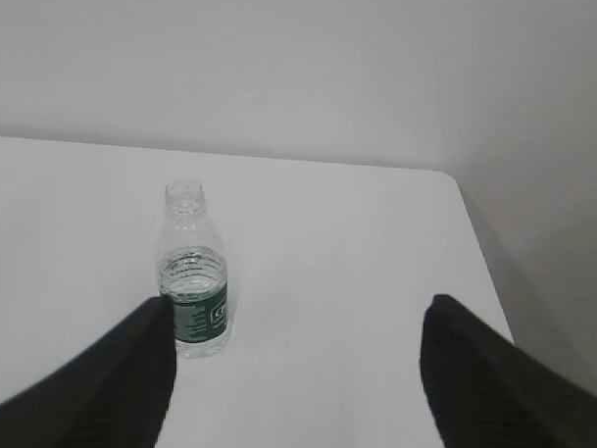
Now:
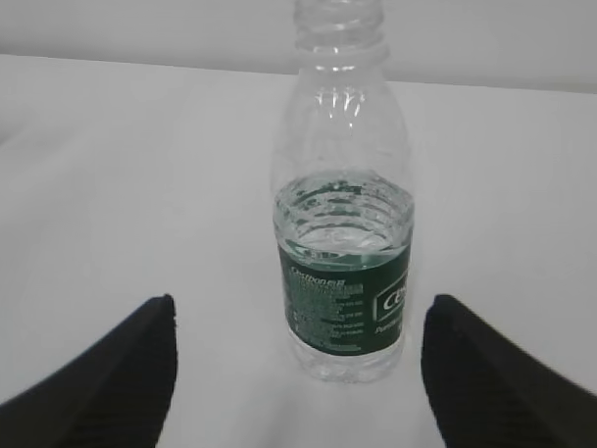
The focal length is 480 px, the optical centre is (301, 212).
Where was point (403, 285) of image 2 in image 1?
[224, 303]
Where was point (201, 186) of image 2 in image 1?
[90, 243]
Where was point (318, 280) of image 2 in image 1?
[182, 307]
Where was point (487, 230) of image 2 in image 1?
[280, 260]
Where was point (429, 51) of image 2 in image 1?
[248, 131]
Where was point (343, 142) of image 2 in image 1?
[191, 239]
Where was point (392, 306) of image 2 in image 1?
[220, 314]
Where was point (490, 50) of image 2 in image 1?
[287, 133]
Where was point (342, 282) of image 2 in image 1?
[194, 306]
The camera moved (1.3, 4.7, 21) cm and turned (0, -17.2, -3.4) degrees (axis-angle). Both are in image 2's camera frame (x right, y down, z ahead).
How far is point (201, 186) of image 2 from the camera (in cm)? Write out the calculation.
Same point in image 1: (90, 243)
Lens distortion: small
Corrected for the turn = (90, 243) rotated by (0, 17.2, 3.4) degrees = (245, 233)
Disparity in y = 233 − 186 = 47 px
Pixels from centre = 233 − 212 = 21 px
Depth = (focal length × move down − pixels from centre × move ahead) / disparity = (480 × 4.7 − 21 × 21) / 47 = (2256 − 441) / 47 = 1815 / 47 = 38.6 cm
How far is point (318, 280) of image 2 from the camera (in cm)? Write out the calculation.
Same point in image 1: (182, 307)
Lens distortion: small
Corrected for the turn = (182, 307) rotated by (0, 17.2, 3.4) degrees = (323, 301)
Disparity in y = 301 − 280 = 21 px
Pixels from centre = 301 − 212 = 89 px
Depth = (focal length × move down − pixels from centre × move ahead) / disparity = (480 × 4.7 − 89 × 21) / 21 = (2256 − 1869) / 21 = 387 / 21 = 18.4 cm
